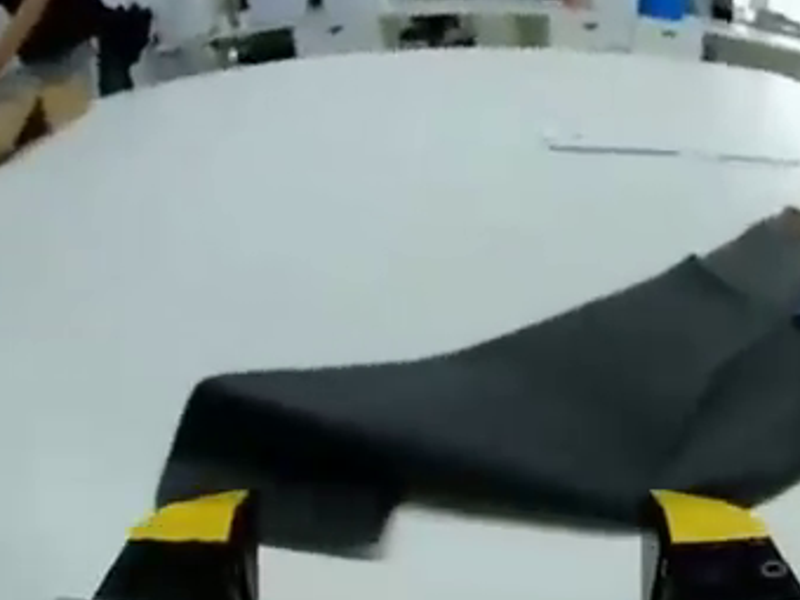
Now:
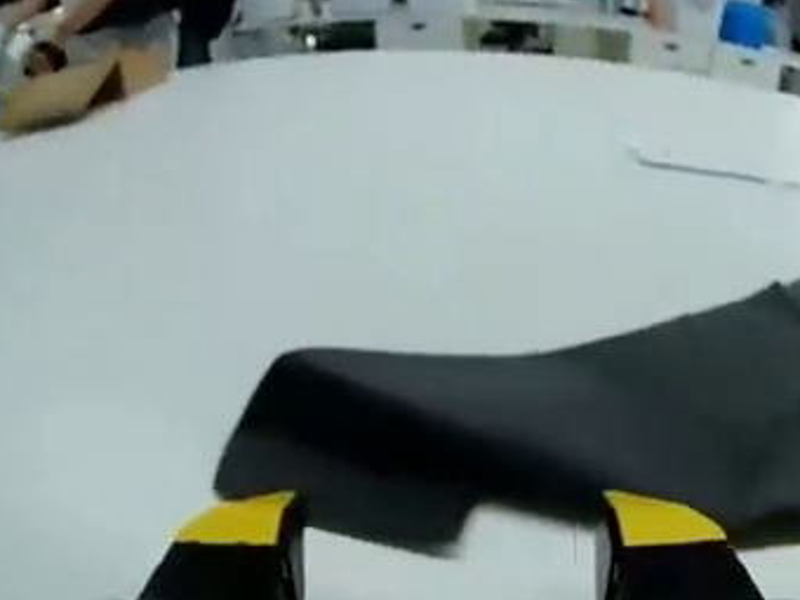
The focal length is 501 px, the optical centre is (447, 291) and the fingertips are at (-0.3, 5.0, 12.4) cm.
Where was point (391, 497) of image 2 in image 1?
[312, 506]
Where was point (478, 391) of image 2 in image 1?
[392, 397]
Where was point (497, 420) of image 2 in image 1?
[411, 423]
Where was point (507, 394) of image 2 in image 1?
[419, 397]
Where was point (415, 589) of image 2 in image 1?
[341, 590]
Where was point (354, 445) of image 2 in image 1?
[272, 460]
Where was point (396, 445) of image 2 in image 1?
[312, 457]
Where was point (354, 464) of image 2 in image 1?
[280, 479]
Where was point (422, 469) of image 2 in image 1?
[342, 477]
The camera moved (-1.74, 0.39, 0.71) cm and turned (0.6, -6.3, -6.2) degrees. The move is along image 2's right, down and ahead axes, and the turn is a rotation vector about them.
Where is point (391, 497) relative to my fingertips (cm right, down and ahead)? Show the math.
Same point in image 1: (312, 506)
Lens distortion: too large to triangulate
Estimated depth: about 15.6 cm
Right of the camera: about -1.9 cm
Down from the camera: about 6.8 cm
Offset = (right, down, depth) - fingertips = (-1.9, 6.8, 15.6) - (-0.3, 5.0, 12.4) = (-1.6, 1.8, 3.2) cm
Would the fingertips close on that exact spot? no
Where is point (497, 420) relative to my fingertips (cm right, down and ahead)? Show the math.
Same point in image 1: (411, 423)
Lens distortion: too large to triangulate
Estimated depth: about 17.6 cm
Right of the camera = (x - centre x) * depth / focal length = (497 - 447) * 17.6 / 501 = 1.8 cm
Down from the camera = (y - centre y) * depth / focal length = (420 - 291) * 17.6 / 501 = 4.5 cm
Offset = (right, down, depth) - fingertips = (1.8, 4.5, 17.6) - (-0.3, 5.0, 12.4) = (2.1, -0.5, 5.2) cm
Would the fingertips close on that exact spot? no
